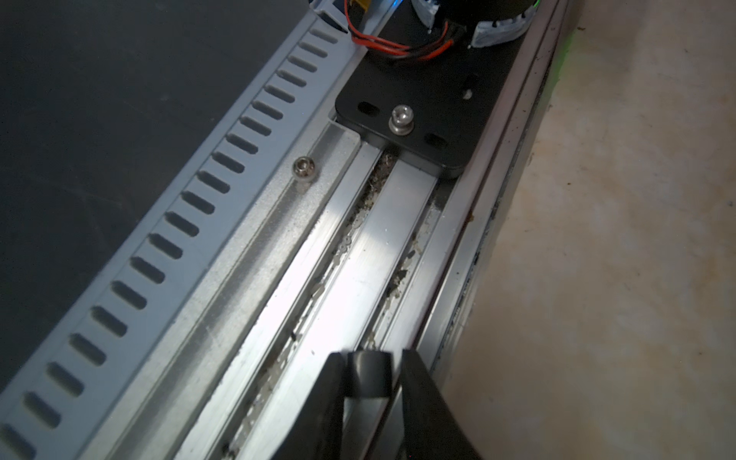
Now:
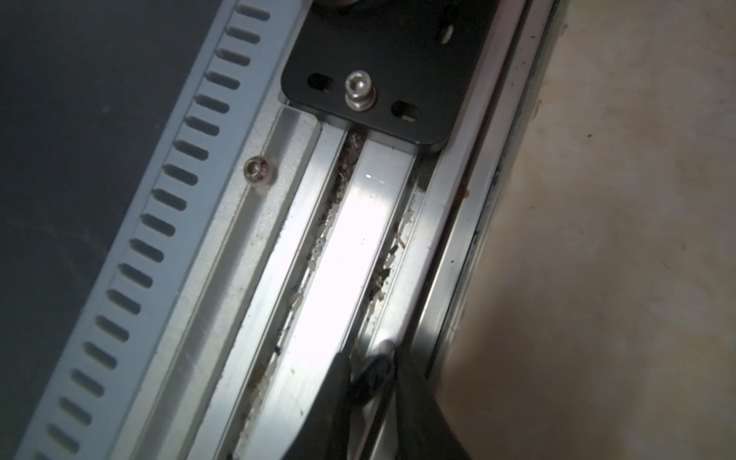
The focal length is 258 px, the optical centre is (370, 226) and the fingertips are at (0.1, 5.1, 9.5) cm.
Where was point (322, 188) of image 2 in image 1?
[356, 194]
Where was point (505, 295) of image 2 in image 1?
[506, 299]
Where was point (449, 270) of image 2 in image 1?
[455, 280]
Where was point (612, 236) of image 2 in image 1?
[587, 260]
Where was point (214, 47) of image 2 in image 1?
[275, 68]
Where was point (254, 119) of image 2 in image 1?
[303, 129]
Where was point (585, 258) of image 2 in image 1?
[568, 275]
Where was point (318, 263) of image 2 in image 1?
[342, 259]
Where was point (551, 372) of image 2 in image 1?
[542, 368]
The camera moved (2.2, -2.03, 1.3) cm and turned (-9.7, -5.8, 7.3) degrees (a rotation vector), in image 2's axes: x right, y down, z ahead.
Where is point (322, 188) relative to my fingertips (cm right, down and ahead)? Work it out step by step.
In image 1: (356, 194)
Lens distortion: small
Corrected for the turn = (356, 194) rotated by (9.7, 5.8, -7.3) degrees = (375, 149)
Shift in x = 375 − 322 = 53 px
Pixels from centre = 375 − 370 = 5 px
Depth = (focal length × move right − pixels from centre × move ahead) / shift = (258 × 2.2 − 5 × 1.3) / 53 = (567.6 − 6.5) / 53 = 561.1 / 53 = 10.6 cm
Right of the camera = (x − centre x) × depth / focal length = (322 − 370) × 10.6 / 258 = -2.0 cm
Down from the camera = (y − centre y) × depth / focal length = (188 − 226) × 10.6 / 258 = -1.6 cm
Offset = (right, down, depth) − fingertips = (-2.0, -1.6, 10.6) − (0.1, 5.1, 9.5) = (-2.1, -6.7, 1.1) cm
Between the fingers? no
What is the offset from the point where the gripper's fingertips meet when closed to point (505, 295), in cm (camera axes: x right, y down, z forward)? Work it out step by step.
In image 1: (506, 299)
Lens distortion: small
Corrected for the turn = (506, 299) rotated by (9.7, 5.8, -7.3) degrees = (543, 237)
Shift in y = 237 − 295 = -58 px
Pixels from centre = 237 − 226 = 11 px
Depth = (focal length × move down − pixels from centre × move ahead) / shift = (258 × (-2.03) − 11 × 1.3) / (-58) = (-523.74 − 14.3) / (-58) = -538.04 / (-58) = 9.3 cm
Right of the camera ≈ 4.9 cm
Down from the camera ≈ 2.3 cm
Offset = (right, down, depth) − fingertips = (4.9, 2.3, 9.3) − (0.1, 5.1, 9.5) = (4.8, -2.8, -0.2) cm
Between the fingers? no
